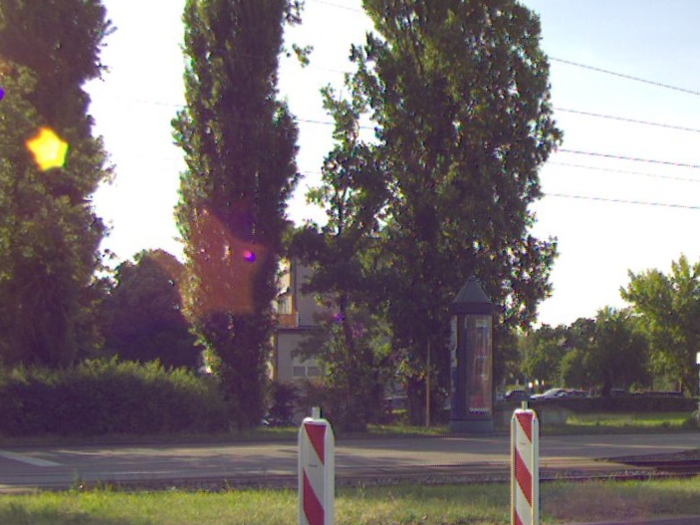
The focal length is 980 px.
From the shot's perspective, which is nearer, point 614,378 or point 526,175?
point 526,175

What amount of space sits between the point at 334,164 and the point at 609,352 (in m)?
27.3

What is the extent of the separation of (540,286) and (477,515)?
3656 cm

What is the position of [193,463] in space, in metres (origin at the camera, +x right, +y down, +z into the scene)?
(-2.72, 3.38, 17.18)

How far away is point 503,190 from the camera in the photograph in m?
40.1

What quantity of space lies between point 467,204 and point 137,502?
101 ft

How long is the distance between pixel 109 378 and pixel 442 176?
16713 mm

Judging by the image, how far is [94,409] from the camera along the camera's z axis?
28077 mm

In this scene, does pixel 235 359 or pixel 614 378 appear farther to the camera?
pixel 614 378

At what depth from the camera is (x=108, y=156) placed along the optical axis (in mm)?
29145

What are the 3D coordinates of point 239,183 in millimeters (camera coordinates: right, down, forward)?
(-4601, -3144, 42922)

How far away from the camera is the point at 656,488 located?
1053 centimetres

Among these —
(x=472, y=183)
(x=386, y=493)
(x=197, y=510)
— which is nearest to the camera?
(x=197, y=510)

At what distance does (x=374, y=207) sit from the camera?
4190 centimetres

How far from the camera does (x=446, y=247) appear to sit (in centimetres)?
4075

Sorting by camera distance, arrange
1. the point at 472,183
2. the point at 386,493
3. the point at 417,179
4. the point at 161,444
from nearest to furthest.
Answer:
1. the point at 386,493
2. the point at 161,444
3. the point at 472,183
4. the point at 417,179

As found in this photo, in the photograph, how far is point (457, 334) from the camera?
3367 cm

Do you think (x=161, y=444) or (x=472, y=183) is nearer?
(x=161, y=444)

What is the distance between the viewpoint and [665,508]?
9.30m

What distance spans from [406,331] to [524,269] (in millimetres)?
6226

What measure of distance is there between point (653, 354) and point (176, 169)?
37.1m

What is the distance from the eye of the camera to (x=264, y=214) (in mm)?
43894

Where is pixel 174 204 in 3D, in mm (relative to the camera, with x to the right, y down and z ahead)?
(-7634, -2363, 44690)
